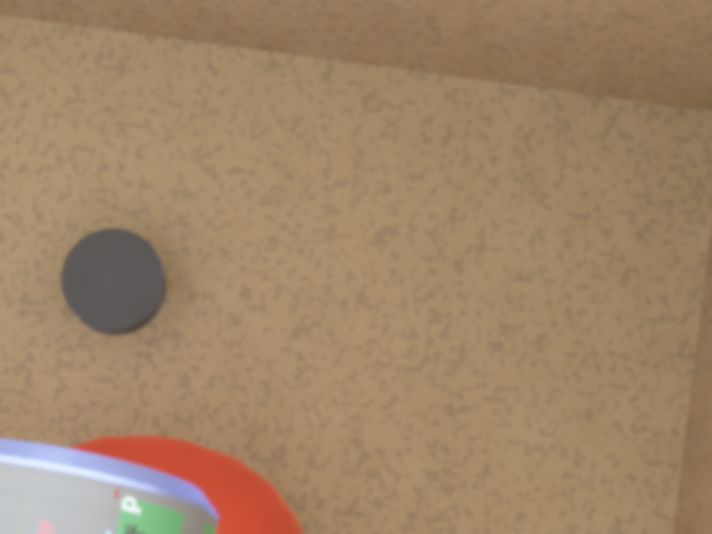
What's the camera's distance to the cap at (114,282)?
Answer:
It's 47.6 cm away.
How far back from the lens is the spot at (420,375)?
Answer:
It's about 48.7 cm away.
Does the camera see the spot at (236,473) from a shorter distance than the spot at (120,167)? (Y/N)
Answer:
Y
